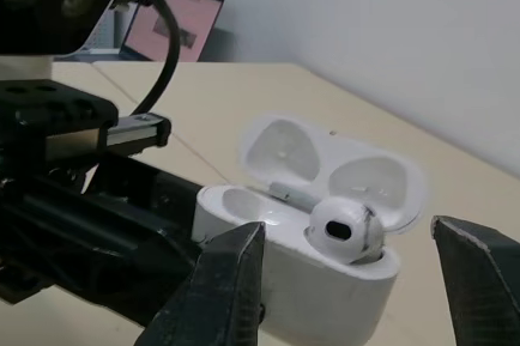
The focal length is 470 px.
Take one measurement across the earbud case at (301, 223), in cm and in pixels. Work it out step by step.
True span ≈ 5.2 cm
Endpoints: (262, 327), (336, 134)
Span in pixels = √((336 − 262)² + (327 − 134)²) = 207 px
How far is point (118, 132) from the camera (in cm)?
15.5
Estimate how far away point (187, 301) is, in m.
0.070
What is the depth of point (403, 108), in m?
0.759
